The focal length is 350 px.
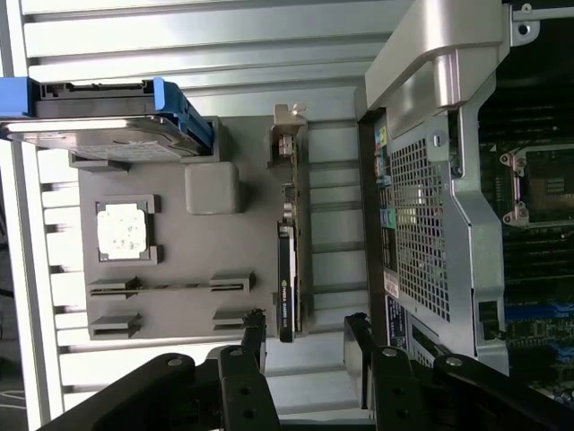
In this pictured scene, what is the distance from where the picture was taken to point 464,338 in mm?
190

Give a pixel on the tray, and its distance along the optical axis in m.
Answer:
(178, 257), 0.338 m

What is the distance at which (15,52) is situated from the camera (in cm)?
33.6

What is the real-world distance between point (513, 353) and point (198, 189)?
332 mm

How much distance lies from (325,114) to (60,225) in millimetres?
280

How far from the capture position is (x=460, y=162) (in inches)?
7.54

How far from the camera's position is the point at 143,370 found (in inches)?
3.71

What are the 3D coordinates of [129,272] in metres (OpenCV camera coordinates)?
(-0.149, 0.050, 0.335)

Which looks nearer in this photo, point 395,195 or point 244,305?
point 395,195

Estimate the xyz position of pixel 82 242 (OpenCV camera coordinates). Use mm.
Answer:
(-194, 22, 334)

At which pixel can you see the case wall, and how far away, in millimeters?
(421, 224), 234 millimeters

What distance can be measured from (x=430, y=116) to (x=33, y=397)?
0.435 m

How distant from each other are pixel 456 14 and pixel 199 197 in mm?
161

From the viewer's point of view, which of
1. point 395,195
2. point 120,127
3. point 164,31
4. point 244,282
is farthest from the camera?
point 164,31

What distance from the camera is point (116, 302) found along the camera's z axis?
0.337 m

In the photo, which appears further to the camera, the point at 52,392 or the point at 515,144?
the point at 52,392

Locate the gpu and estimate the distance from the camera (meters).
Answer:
(287,257), 0.263 meters

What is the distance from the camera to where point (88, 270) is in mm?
334

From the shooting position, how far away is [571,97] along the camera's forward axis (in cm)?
32.2

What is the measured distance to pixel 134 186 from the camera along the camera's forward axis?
33.4 centimetres
